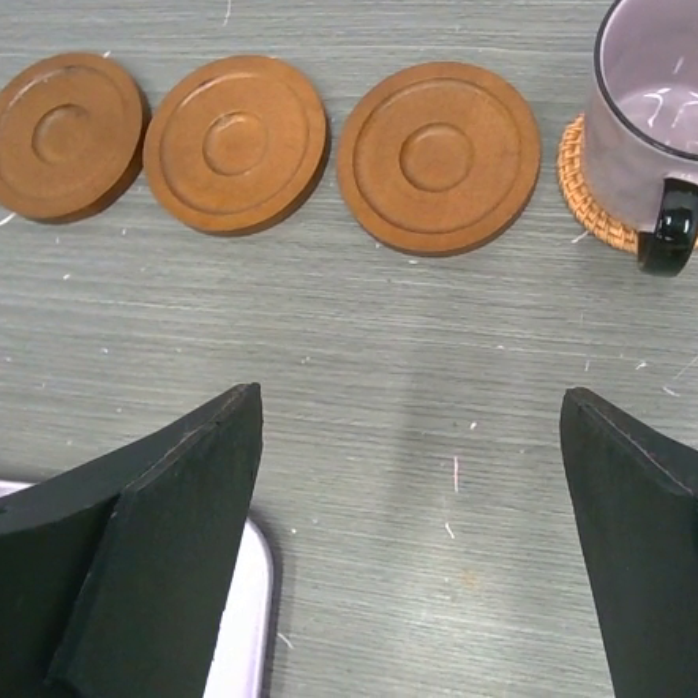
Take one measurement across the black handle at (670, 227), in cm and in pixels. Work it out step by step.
Physical span ≈ 3.6 cm
Opposite edges: (655, 274), (686, 181)
Span in the image = √((686 − 655)² + (274 − 181)²) = 98 px
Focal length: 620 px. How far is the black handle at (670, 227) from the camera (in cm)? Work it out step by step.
Depth = focal length × physical span ÷ span in the image = 620 × 3.6 ÷ 98 = 22.8 cm
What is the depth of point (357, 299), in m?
0.33
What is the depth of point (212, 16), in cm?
38.2
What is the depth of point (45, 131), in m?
0.37
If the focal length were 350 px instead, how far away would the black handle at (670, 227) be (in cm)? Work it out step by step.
Depth = focal length × physical span ÷ span in the image = 350 × 3.6 ÷ 98 = 12.9 cm
